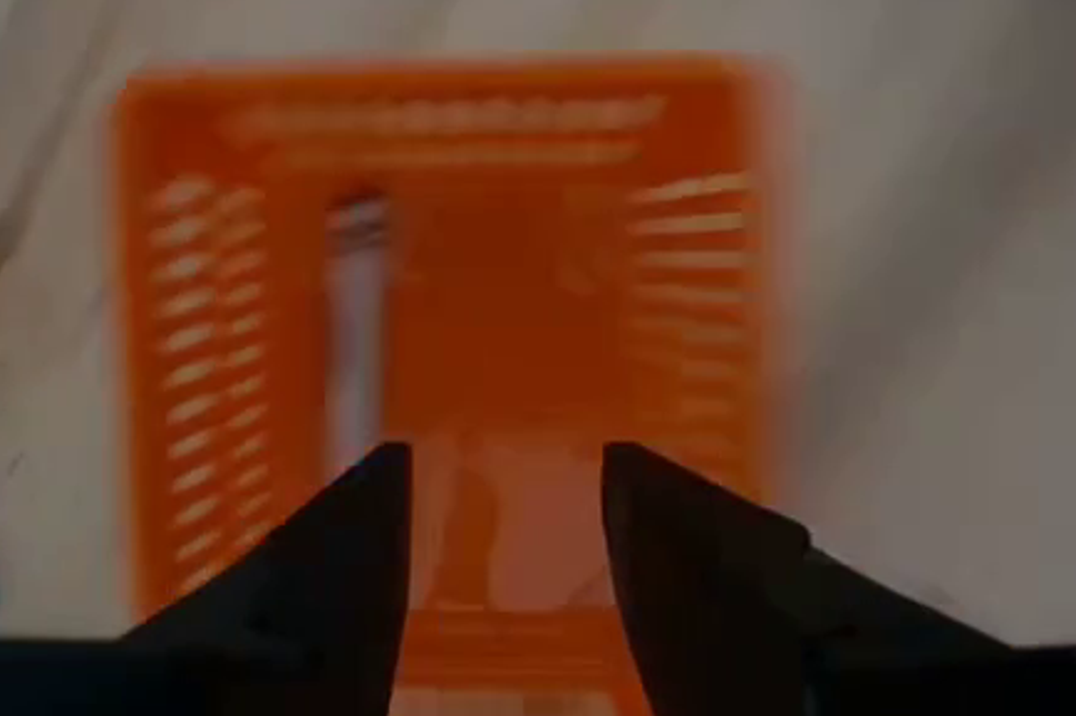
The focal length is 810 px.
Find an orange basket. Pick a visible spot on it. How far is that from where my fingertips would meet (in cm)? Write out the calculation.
Where the fingertips would meet: at (524, 485), depth ≈ 11.0 cm
Orange basket: at (447, 253), depth ≈ 18.8 cm
Forward = object depth - fingertip depth = 18.8 - 11.0 = 7.8 cm
Right of the fingertips ≈ -1.1 cm
Down from the fingertips ≈ -4.0 cm
Total distance = sqrt(forward^2 + right^2 + down^2) = sqrt(7.8^2 + (-1.1)^2 + (-4.0)^2) = 8.8 cm
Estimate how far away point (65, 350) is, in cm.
19.8
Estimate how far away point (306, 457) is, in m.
0.194
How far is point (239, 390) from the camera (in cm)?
18.0
